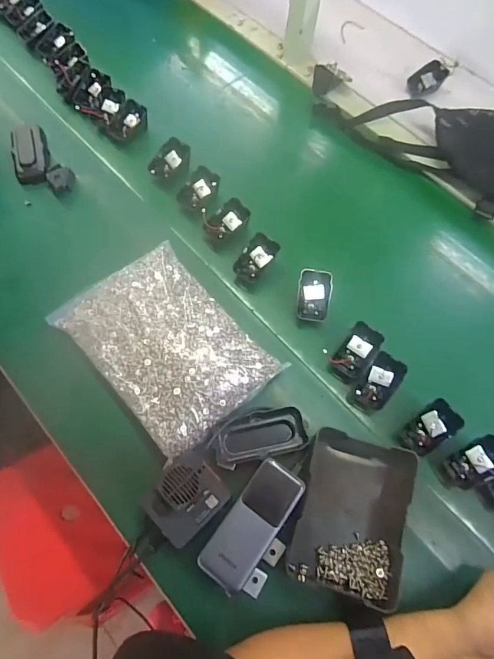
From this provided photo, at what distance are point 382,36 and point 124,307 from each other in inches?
31.20

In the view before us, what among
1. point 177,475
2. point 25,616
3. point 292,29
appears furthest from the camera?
point 292,29

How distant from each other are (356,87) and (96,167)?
49.4cm

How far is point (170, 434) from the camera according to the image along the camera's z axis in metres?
0.478

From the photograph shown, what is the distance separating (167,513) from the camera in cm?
44.7

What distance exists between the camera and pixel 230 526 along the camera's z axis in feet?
1.440

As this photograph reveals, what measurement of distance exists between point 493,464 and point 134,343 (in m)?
0.451

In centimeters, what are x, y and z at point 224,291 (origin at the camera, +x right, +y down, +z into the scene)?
(-3.3, -5.5, 60.7)

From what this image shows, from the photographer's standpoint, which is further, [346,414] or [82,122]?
[82,122]

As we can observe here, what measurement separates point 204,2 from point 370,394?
0.880 m

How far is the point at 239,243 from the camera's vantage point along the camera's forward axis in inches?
24.54

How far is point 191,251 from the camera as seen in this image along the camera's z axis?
634mm

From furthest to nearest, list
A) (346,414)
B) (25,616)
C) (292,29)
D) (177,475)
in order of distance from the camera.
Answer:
(292,29) > (25,616) > (346,414) > (177,475)

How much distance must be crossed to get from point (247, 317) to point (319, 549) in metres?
0.299

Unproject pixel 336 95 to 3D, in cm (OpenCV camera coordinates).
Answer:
(16.1, -42.1, 75.9)

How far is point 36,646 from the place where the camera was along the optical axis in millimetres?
1050

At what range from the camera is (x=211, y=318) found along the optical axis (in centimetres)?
53.1

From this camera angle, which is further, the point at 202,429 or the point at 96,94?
the point at 96,94

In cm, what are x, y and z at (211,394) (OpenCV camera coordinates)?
(-4.2, 7.5, 49.1)

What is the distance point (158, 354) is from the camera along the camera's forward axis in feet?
1.642

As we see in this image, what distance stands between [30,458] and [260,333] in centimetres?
49.5

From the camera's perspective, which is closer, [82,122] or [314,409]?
[314,409]

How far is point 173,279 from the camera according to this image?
56.9cm
